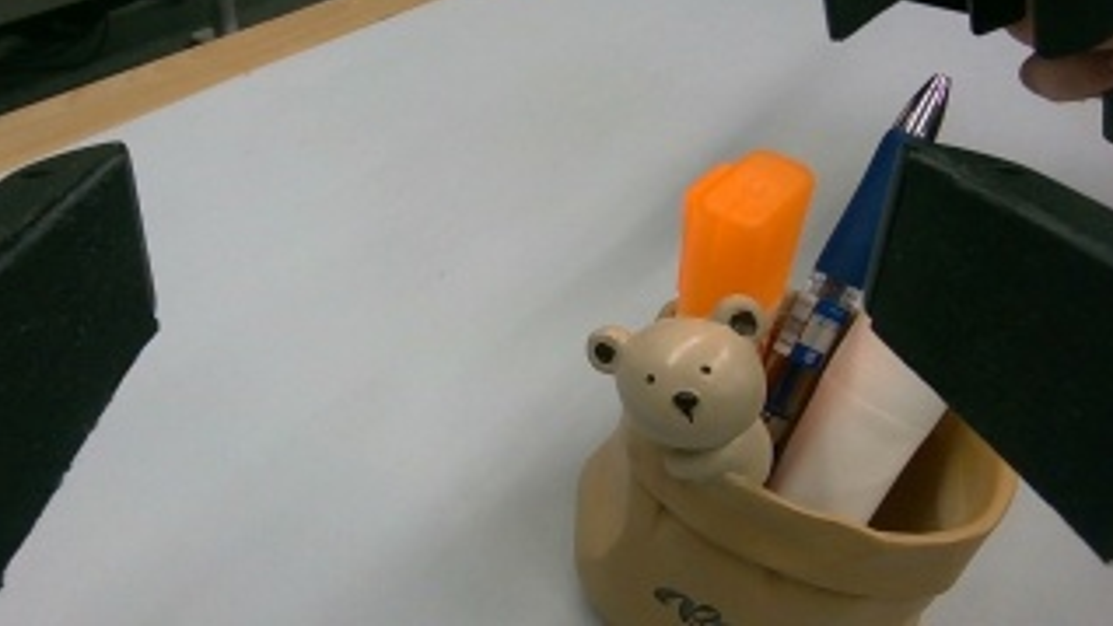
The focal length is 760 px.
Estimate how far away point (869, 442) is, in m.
0.164
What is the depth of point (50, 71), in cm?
185.0
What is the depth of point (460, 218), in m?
0.346
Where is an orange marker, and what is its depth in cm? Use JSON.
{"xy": [747, 201], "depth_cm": 15.8}
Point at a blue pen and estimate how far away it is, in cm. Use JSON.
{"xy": [824, 306], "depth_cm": 18.1}
